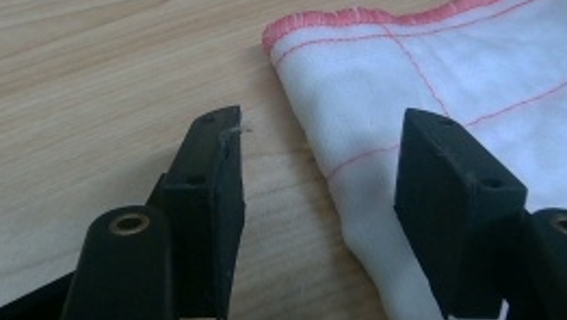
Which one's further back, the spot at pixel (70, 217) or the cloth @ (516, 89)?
The cloth @ (516, 89)
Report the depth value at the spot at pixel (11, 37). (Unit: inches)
Around 5.2 inches
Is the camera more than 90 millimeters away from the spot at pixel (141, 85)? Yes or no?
Yes
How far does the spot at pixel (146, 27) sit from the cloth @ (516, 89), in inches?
Around 4.5 inches
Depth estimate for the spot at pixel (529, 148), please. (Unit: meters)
Around 0.116 meters
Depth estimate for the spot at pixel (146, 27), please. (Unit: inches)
Around 5.6 inches
